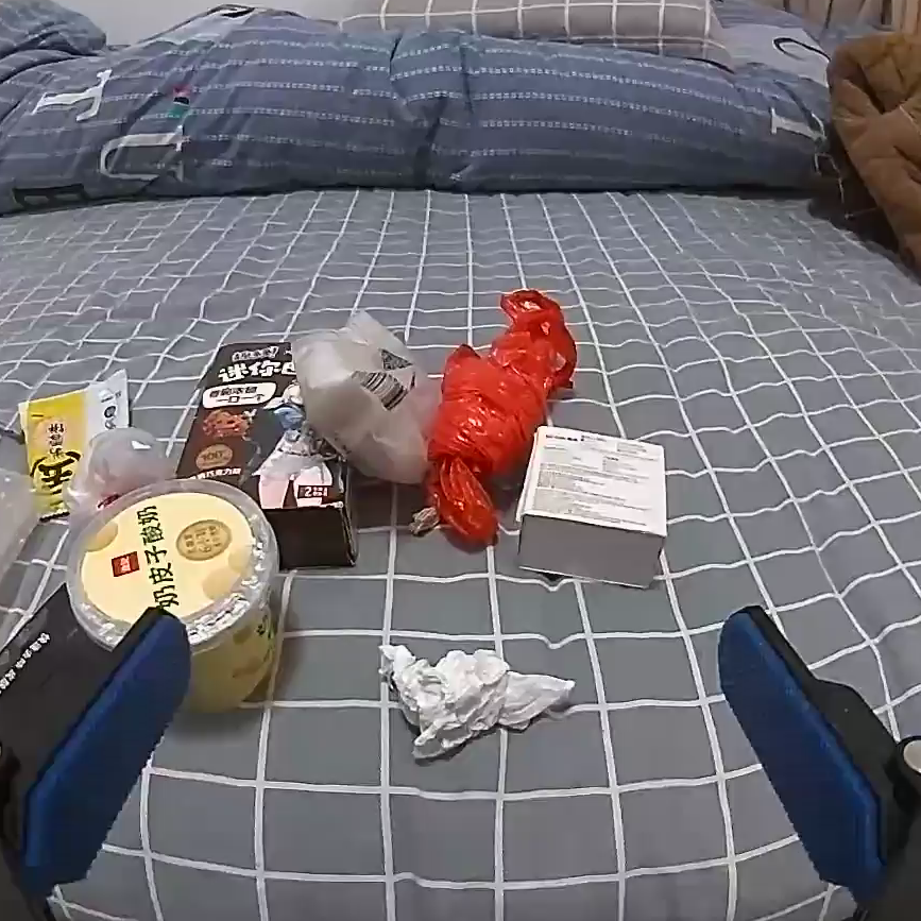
gripper aperture needed for the white box, in centimetres? It's about 7.1 cm across.
What's the length of the vector from the white box located at (595,508) to the red plastic bag located at (495,398), in centimetres? Just about 8.3 cm.
